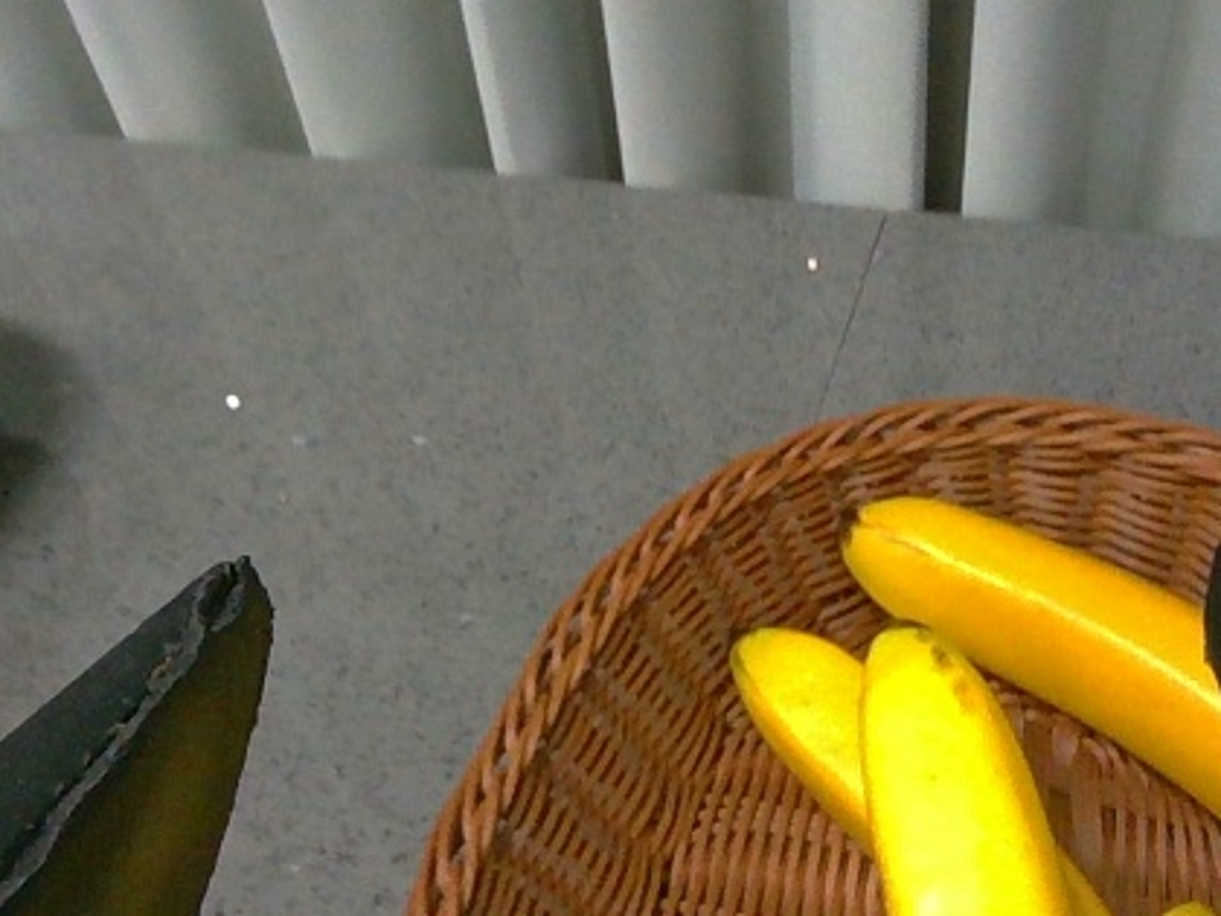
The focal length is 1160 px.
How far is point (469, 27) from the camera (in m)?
0.581
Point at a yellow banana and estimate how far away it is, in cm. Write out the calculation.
Pixel: (1048, 615)
Opposite edges: (1081, 719), (1170, 593)
Size in pixels = sqrt((1170 - 1081)^2 + (719 - 593)^2) = 154 px
True size ≈ 4.1 cm
Depth = focal length * true size / size in pixels = 1160 * 4.1 / 154 = 30.9 cm
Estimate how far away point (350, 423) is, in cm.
48.3
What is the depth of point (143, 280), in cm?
59.0
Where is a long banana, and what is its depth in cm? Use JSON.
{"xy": [800, 684], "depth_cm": 30.7}
